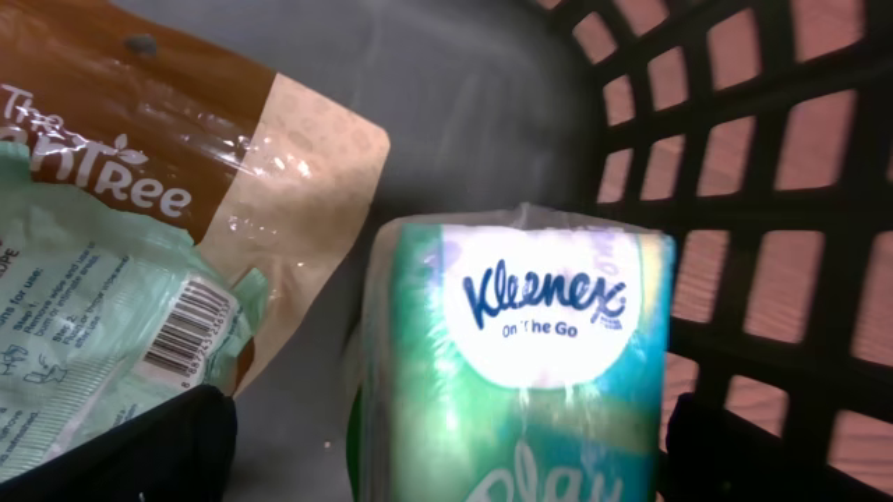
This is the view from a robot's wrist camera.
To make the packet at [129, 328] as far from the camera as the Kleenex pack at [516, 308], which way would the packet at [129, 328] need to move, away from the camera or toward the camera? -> toward the camera
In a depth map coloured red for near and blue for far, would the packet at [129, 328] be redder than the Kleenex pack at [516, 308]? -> no
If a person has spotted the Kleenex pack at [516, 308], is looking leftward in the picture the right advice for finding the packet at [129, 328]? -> yes
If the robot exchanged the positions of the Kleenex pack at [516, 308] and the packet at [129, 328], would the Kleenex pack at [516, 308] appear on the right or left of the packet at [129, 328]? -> left
